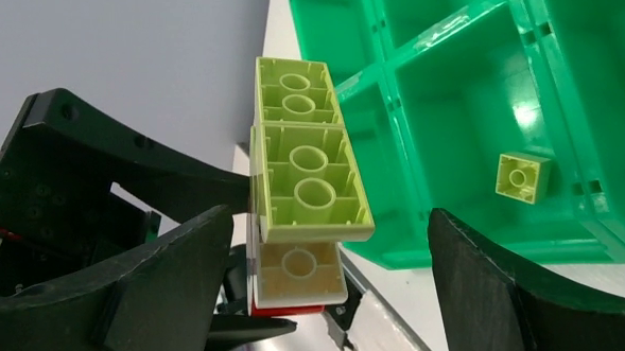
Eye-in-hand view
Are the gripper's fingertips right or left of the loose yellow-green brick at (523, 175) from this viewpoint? Left
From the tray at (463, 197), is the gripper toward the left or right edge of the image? Left
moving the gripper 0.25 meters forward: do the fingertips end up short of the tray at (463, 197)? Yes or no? No
